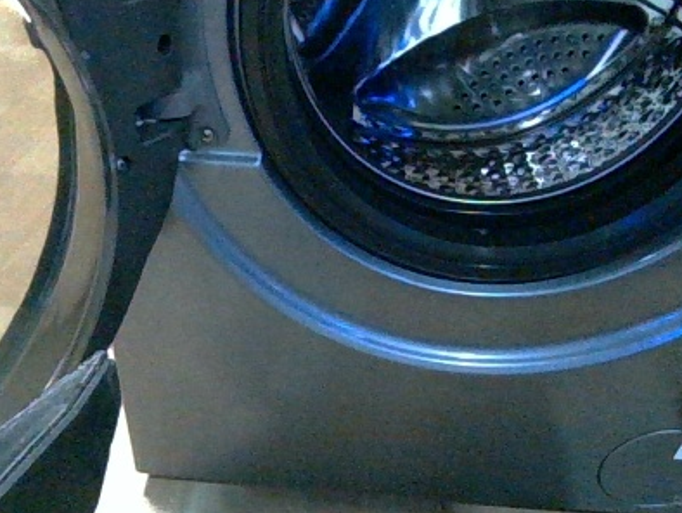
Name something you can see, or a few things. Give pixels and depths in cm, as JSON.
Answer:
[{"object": "drum", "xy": [520, 21], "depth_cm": 83.8}]

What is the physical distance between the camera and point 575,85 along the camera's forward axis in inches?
32.88

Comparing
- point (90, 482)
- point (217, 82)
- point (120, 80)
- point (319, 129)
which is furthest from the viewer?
point (319, 129)

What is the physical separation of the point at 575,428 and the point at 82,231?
455 millimetres

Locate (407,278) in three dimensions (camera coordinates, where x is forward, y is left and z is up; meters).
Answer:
(0.534, -0.051, -0.017)

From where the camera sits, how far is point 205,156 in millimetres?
481

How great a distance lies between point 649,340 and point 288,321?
285mm

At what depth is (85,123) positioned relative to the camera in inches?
11.71

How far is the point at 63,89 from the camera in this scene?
0.963 ft

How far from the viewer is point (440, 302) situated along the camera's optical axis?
544mm

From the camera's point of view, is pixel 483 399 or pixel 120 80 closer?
pixel 120 80

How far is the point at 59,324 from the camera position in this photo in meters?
0.358

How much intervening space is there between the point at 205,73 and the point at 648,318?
379 millimetres

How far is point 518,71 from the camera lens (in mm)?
843

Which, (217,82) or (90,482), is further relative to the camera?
(217,82)

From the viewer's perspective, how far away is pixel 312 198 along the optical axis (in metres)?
0.509

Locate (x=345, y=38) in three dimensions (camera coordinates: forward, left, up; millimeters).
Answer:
(839, -5, 264)

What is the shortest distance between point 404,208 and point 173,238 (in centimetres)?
18.4
